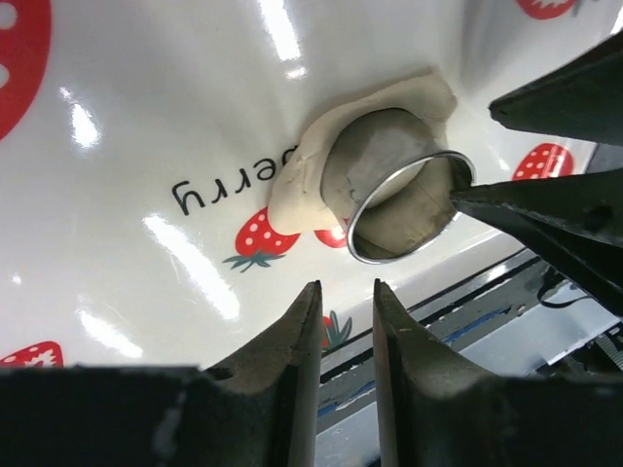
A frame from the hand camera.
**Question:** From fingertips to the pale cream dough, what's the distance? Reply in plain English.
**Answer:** Roughly 8.4cm.

